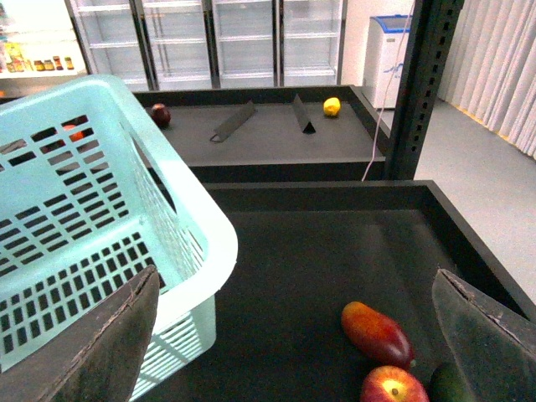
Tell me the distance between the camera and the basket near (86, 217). around 16.2 in
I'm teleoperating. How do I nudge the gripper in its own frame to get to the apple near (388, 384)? right 5.4 in, down 12.6 in and forward 6.4 in
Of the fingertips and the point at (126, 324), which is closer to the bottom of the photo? the point at (126, 324)
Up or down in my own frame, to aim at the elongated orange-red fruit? down
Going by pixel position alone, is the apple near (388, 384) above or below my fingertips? below
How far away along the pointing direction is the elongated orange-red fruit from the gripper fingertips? around 9.5 in
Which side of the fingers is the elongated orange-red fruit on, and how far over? right 5.8 in
